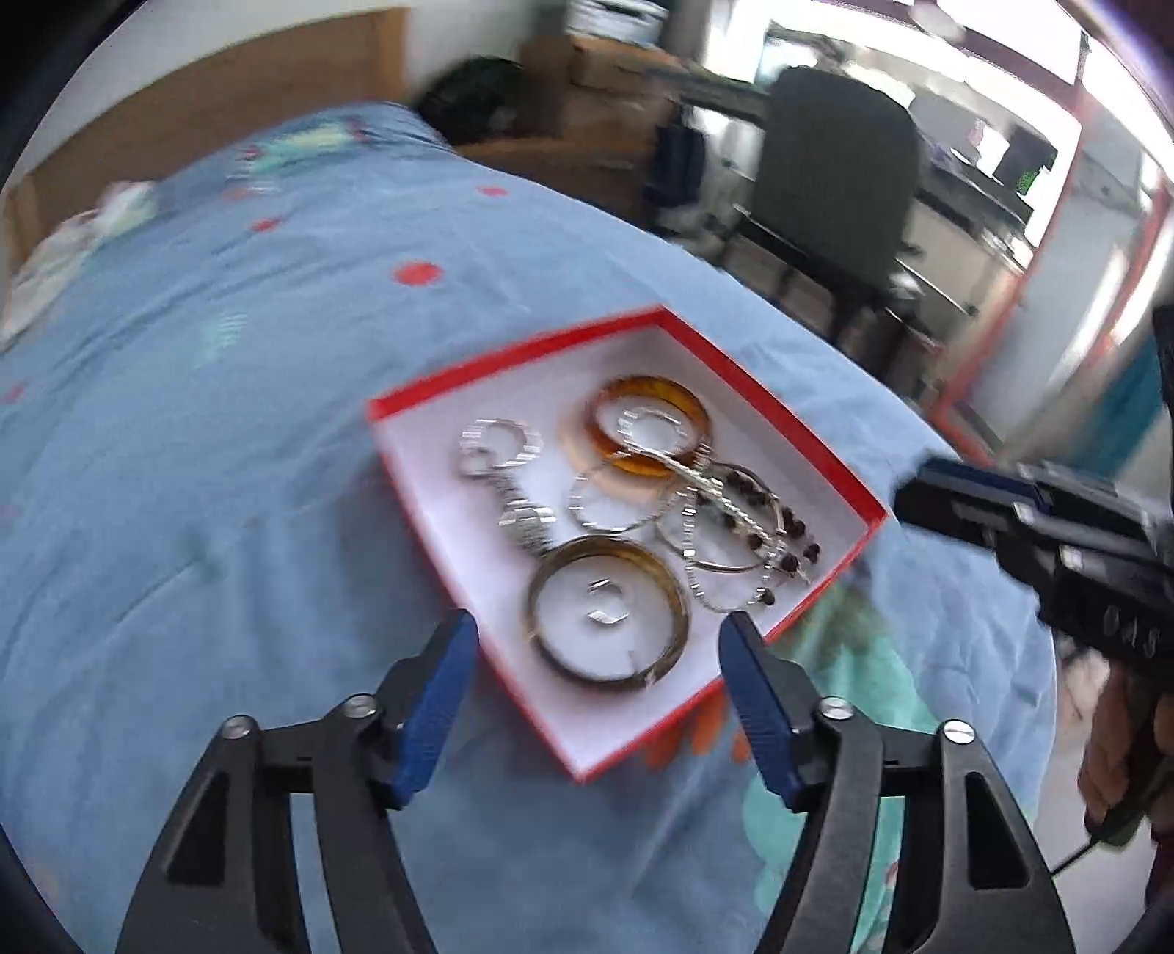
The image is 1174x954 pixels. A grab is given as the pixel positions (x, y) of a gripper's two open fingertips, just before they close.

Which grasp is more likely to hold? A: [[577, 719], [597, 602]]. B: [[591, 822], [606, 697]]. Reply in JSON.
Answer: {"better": "B", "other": "misses"}

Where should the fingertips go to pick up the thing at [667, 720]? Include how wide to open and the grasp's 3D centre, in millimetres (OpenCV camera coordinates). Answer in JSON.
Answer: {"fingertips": [[570, 806], [585, 724]], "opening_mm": 34, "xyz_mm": [-7, 102, 153]}

